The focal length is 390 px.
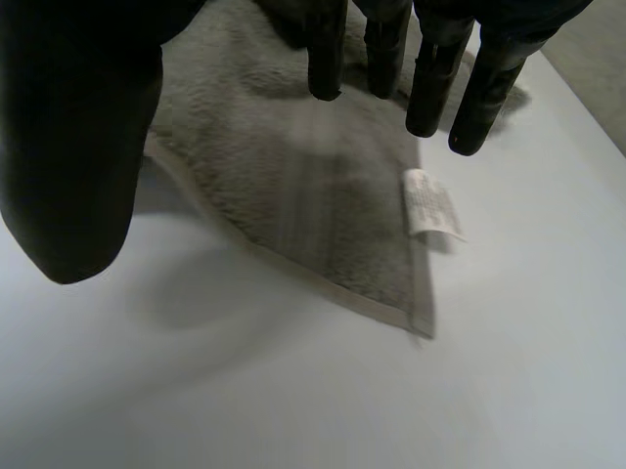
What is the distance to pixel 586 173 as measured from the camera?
45.1 cm

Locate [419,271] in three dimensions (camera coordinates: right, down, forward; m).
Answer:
(0.073, 0.026, 0.256)

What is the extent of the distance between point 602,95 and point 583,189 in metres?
0.282

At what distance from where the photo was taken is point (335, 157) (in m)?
0.274

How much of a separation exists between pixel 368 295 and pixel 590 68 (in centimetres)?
62.3

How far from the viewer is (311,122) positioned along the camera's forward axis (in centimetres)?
28.1

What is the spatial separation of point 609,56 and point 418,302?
1.972 feet

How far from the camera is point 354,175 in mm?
273

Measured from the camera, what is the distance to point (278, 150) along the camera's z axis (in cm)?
26.1

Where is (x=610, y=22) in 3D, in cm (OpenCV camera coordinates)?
(45.4, -31.4, 57.6)

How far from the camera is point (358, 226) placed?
25.6 centimetres

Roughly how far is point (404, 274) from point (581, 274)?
0.605ft

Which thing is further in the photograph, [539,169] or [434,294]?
[539,169]

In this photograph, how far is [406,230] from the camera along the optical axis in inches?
10.52

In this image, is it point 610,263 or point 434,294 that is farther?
point 610,263

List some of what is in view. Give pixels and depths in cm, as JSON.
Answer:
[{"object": "label", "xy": [432, 203], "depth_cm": 28.7}, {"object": "towel", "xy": [285, 165], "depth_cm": 25.7}]

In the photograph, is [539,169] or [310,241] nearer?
[310,241]

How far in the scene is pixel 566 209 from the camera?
0.371 meters
